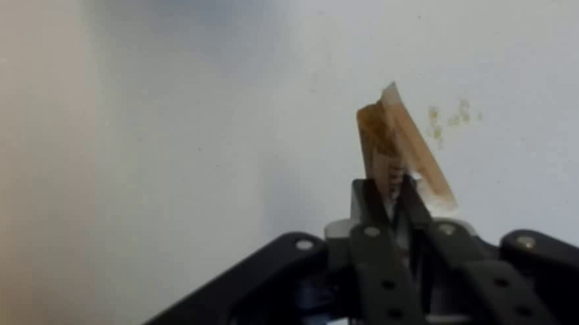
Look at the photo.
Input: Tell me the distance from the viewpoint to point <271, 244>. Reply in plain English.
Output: 12.3 cm.
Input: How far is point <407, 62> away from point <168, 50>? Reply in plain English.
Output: 13.0 cm
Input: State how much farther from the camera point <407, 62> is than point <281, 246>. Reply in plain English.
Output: It's 12.9 cm deeper.
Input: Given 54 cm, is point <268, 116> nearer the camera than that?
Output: Yes
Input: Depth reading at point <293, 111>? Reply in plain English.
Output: It's 26.3 cm away.
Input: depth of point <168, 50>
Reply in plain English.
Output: It's about 26.6 cm away.
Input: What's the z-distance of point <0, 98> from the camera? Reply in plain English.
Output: Approximately 28.8 cm.
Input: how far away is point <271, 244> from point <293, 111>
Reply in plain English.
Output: 14.8 cm or so.
